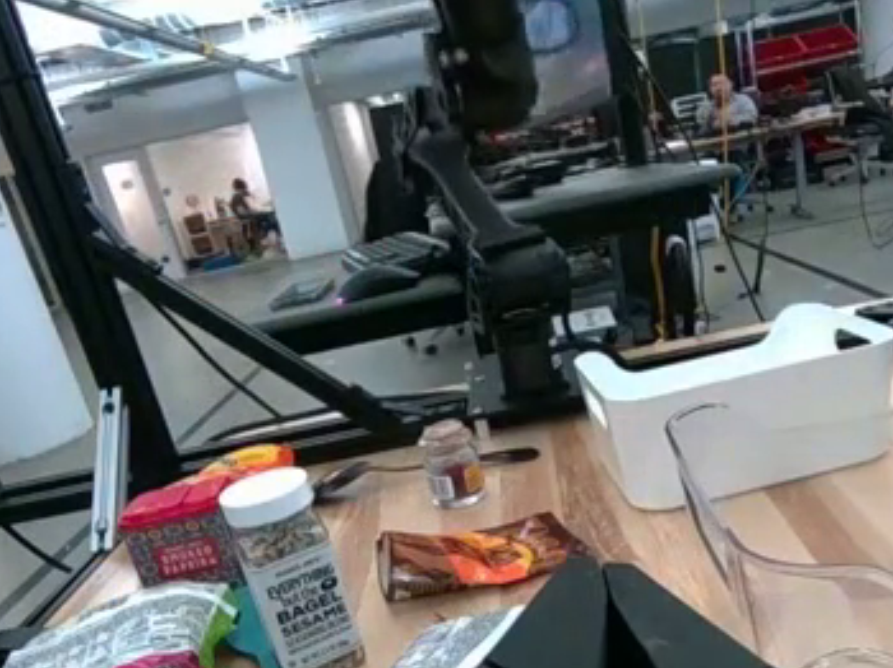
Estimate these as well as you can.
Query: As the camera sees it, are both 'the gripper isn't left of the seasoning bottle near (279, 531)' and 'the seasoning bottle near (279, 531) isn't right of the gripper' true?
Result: Yes.
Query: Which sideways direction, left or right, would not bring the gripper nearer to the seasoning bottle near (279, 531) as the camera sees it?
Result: Right.
